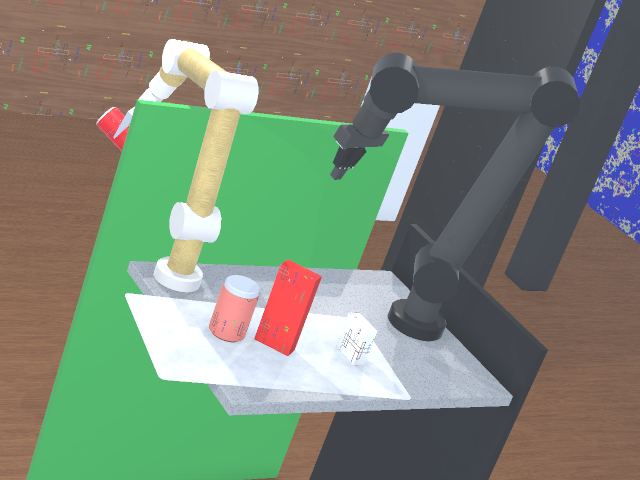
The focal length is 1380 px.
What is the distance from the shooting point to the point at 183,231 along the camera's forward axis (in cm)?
294.1

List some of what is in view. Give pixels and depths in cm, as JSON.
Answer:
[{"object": "jar", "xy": [234, 308], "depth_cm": 284.1}]

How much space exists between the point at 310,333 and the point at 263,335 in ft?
0.505

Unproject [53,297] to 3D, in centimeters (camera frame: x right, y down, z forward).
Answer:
(-84.7, 18.3, 437.5)

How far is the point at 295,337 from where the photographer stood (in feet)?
9.494

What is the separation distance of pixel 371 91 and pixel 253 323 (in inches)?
22.12

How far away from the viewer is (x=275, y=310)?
288.8 centimetres

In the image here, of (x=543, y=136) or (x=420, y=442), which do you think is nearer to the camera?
(x=543, y=136)

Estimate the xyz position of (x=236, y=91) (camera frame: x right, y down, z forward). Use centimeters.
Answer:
(-17.3, -30.8, 285.3)

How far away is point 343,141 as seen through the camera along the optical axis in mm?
2999

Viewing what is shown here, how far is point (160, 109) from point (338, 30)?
328.1 cm

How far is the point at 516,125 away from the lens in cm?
301.0

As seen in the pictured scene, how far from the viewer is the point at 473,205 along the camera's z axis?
3.073m

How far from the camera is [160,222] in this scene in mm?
3229

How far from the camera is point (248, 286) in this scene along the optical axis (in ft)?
9.379

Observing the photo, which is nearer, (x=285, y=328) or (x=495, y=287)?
(x=285, y=328)

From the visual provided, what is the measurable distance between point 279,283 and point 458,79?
0.582 meters
